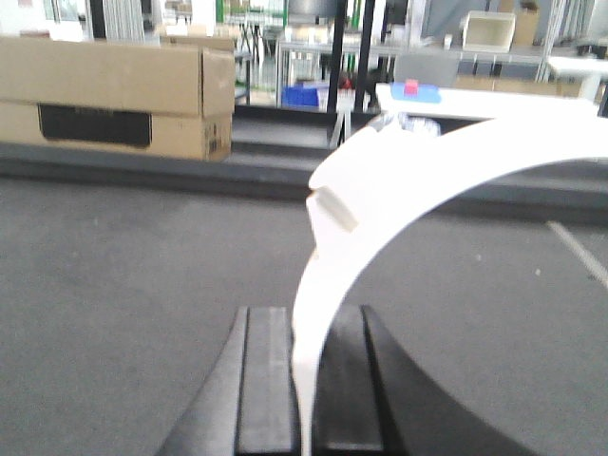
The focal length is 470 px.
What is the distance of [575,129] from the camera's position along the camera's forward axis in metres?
0.087

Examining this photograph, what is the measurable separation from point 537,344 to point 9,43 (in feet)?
3.434

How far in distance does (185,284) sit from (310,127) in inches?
45.51

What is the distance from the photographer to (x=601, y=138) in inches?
3.22

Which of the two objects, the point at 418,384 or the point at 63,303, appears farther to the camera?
the point at 63,303

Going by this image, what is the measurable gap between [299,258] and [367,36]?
135.5cm

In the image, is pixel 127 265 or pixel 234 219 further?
pixel 234 219

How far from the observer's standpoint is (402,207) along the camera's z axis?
0.284ft

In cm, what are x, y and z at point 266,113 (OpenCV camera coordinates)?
(-14.1, -37.7, 178.0)

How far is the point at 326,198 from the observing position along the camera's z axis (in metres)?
0.106

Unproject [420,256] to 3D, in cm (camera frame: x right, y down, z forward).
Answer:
(20.2, 7.5, 81.5)

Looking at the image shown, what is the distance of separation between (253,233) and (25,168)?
1.751ft

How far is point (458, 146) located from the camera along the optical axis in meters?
0.091

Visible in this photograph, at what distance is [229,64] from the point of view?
3.511ft

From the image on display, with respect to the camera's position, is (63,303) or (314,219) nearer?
(314,219)

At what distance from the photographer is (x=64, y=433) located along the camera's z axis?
0.468 m

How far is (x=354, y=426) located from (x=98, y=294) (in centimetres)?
66.4

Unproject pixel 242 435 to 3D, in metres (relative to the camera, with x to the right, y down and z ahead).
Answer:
(-0.009, 0.034, 0.072)

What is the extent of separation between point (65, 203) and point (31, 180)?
0.155m

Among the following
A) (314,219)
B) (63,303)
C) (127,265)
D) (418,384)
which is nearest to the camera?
(418,384)

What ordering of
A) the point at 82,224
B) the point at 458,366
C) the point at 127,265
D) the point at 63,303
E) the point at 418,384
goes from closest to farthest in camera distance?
the point at 418,384
the point at 458,366
the point at 63,303
the point at 127,265
the point at 82,224

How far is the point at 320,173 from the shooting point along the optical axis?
11.4 centimetres

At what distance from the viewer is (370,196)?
9.6 centimetres
